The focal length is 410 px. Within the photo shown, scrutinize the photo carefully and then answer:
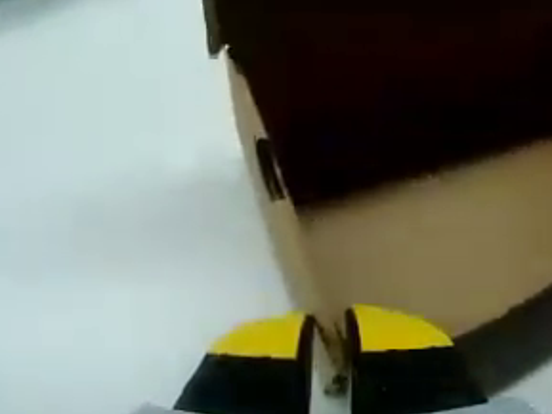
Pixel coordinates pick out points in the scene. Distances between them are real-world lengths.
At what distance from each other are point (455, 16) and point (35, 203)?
0.30 meters

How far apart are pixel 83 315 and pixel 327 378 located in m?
0.14

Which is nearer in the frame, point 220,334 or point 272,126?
point 220,334

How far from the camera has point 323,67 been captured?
209mm

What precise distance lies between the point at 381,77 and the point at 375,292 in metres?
0.12

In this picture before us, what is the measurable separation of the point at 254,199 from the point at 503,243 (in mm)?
153

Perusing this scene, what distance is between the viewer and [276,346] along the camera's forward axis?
0.323ft

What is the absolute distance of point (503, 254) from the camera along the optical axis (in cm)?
20.9

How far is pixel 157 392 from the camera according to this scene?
18.9 cm

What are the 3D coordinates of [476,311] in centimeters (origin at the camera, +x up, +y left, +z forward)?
(-6.1, -10.5, 19.4)

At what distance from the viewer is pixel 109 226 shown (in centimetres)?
24.3

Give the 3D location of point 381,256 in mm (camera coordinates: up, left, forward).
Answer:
(-28, -57, 217)

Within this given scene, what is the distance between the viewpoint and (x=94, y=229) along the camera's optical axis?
0.792ft

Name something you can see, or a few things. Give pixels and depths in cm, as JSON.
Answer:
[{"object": "brown cardboard shoe box", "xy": [472, 231], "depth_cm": 21.9}]

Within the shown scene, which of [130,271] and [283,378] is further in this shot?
[130,271]

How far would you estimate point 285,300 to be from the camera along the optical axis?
0.21 m

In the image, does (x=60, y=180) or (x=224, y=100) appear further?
(x=224, y=100)

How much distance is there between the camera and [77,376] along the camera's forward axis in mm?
192
